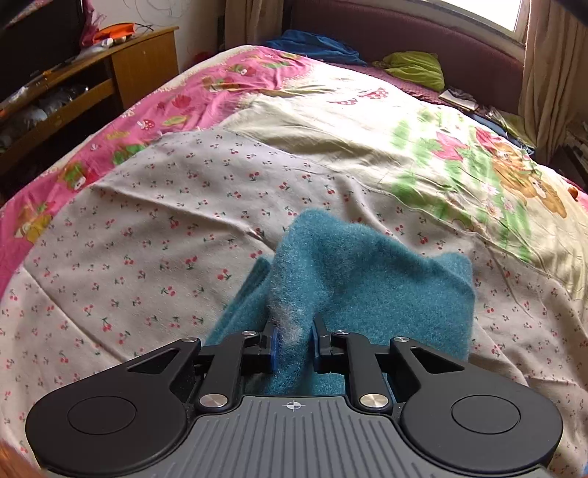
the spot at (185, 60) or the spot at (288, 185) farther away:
the spot at (185, 60)
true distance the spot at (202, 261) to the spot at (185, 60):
196.9 cm
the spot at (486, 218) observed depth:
38.2 cm
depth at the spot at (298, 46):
130.1 cm
